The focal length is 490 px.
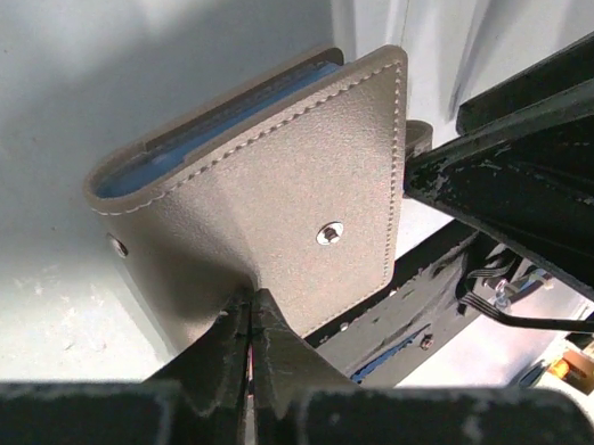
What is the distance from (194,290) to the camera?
0.126 meters

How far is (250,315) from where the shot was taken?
0.120 metres

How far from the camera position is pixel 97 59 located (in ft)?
0.300

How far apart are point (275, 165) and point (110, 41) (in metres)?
0.044

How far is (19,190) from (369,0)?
9.7 centimetres

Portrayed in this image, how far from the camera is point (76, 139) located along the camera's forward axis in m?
0.097

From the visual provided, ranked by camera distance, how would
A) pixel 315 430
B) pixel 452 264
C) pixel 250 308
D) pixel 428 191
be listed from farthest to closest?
pixel 452 264
pixel 428 191
pixel 250 308
pixel 315 430

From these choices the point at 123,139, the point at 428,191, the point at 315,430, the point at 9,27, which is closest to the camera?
the point at 315,430

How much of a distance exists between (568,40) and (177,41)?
0.188m

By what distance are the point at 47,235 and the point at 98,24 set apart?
4.7 cm

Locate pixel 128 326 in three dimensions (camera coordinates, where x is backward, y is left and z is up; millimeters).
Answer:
(-138, 49, -30)

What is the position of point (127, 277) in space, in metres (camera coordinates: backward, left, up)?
(-0.127, 0.046, -0.015)

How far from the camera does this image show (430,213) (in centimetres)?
23.0

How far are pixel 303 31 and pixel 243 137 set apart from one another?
35mm

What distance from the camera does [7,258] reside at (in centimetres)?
10.1

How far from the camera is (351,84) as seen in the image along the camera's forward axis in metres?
0.112

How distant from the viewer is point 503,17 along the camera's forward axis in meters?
0.178

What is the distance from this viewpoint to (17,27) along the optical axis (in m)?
0.080

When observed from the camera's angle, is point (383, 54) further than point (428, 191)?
No

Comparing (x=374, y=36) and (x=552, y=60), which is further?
(x=552, y=60)

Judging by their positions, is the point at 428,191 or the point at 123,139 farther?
the point at 428,191

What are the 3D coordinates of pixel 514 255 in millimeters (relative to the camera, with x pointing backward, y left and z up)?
(-323, -137, -21)

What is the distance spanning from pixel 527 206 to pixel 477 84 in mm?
70
